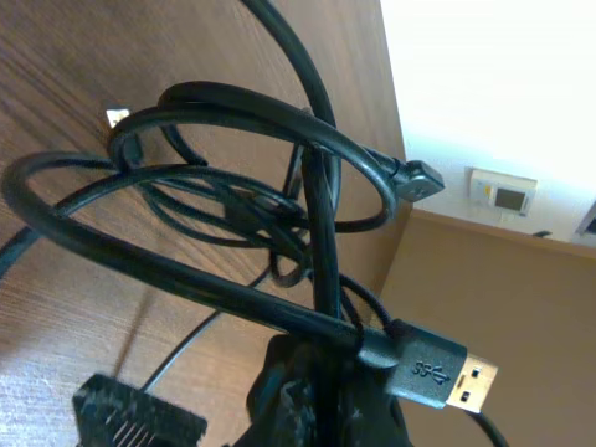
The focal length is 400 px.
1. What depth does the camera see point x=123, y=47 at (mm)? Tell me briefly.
Around 246 millimetres.
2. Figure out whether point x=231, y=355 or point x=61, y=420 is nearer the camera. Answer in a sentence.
That's point x=61, y=420.
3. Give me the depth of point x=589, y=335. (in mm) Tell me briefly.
760 millimetres from the camera.
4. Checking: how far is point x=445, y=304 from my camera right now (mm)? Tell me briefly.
Somewhere near 896 millimetres.
